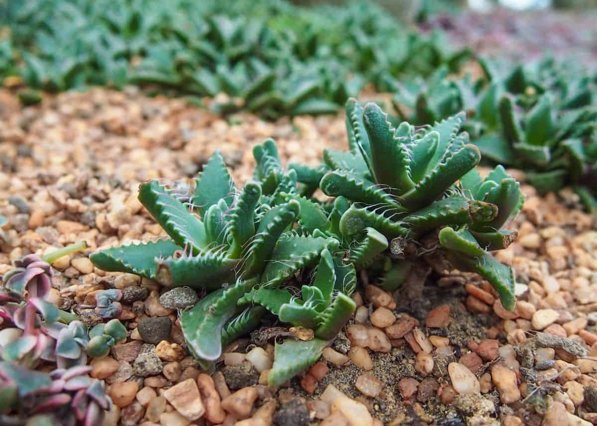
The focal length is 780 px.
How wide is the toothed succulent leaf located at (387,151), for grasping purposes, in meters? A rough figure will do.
Around 0.01 meters
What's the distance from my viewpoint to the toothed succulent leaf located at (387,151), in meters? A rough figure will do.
Around 0.23 meters
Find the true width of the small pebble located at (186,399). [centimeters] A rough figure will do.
Around 1 centimeter
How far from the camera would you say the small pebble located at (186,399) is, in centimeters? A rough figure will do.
Around 21 centimeters
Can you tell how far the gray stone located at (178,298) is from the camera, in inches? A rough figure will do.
Around 9 inches
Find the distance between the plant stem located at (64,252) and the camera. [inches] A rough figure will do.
Around 10 inches
